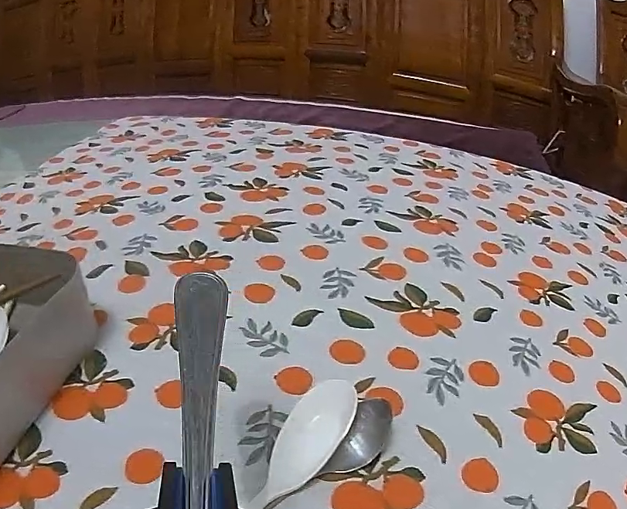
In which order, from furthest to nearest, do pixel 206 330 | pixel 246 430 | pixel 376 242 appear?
pixel 376 242 > pixel 246 430 > pixel 206 330

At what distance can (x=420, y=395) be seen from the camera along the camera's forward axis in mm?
259

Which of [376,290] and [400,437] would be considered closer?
[400,437]

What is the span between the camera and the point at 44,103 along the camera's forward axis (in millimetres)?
1454

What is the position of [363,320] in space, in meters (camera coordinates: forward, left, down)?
(0.309, -0.033, 0.042)

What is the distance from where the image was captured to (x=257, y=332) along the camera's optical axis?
0.29 m

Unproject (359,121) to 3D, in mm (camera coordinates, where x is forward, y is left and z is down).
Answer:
(1096, -117, -314)

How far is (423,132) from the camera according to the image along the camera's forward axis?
1.07 m

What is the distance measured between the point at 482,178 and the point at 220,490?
0.53m

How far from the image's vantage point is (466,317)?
12.67 inches

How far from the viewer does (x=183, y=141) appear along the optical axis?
2.003ft

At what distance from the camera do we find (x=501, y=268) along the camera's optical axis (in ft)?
1.25

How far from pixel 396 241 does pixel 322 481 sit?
0.779ft

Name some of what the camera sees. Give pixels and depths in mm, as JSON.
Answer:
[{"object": "steel fork", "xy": [199, 374], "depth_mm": 142}]

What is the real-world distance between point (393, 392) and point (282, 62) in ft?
3.91

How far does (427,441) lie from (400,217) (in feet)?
0.82

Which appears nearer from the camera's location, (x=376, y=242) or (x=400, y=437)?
(x=400, y=437)

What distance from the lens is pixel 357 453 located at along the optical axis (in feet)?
0.69
